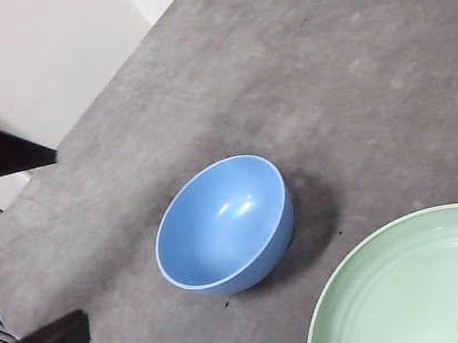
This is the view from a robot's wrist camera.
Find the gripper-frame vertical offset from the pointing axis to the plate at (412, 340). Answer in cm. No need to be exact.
Down 14 centimetres.
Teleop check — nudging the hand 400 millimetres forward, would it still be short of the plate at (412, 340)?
No.
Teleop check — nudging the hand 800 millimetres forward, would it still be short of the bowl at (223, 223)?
No.
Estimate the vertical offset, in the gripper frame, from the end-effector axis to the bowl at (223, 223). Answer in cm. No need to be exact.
Down 13 centimetres.
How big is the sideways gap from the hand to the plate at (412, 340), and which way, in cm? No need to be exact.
Right 9 centimetres.
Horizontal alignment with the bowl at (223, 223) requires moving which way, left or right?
Left.
